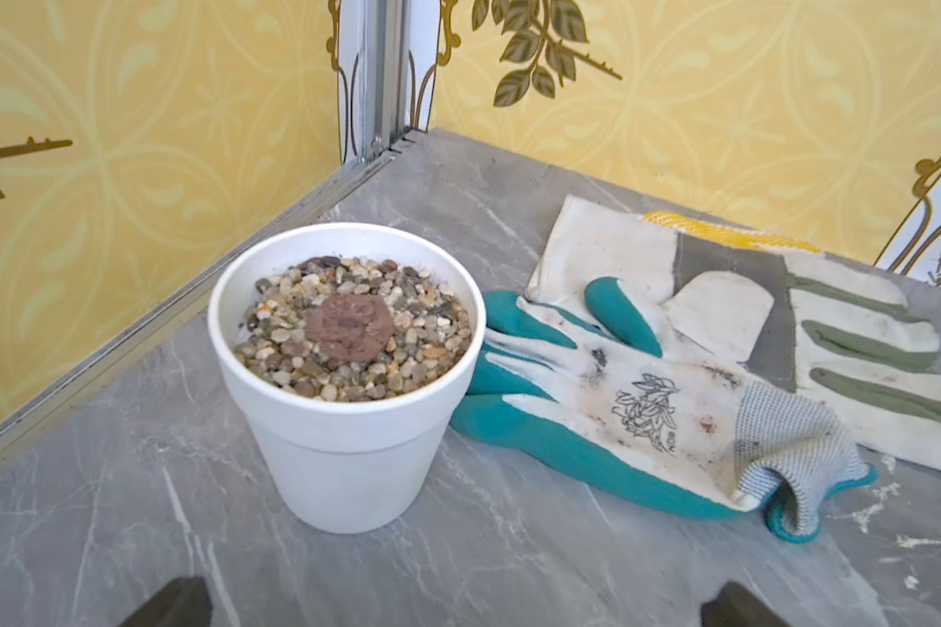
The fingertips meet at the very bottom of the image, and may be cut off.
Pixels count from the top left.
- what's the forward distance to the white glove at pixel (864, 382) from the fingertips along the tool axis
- Along the tool axis, the white glove at pixel (864, 382) sits beyond the tool tip by 18.7 centimetres.
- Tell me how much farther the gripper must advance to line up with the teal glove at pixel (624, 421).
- Along the gripper's pointing direction, the teal glove at pixel (624, 421) lies ahead of the fingertips by 14.1 centimetres.
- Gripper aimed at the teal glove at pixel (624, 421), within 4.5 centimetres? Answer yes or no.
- No
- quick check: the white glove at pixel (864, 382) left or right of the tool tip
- Horizontally, the white glove at pixel (864, 382) is offset from the gripper to the right.
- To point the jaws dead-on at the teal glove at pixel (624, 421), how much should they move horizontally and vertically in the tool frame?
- To center the teal glove at pixel (624, 421) on the tool axis, the gripper moves 8.8 centimetres right and 6.9 centimetres down.
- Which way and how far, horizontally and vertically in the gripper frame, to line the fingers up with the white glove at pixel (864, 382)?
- In the gripper frame, pointing the fingers straight at the white glove at pixel (864, 382) calls for a shift of 24.2 centimetres right and 7.8 centimetres down.
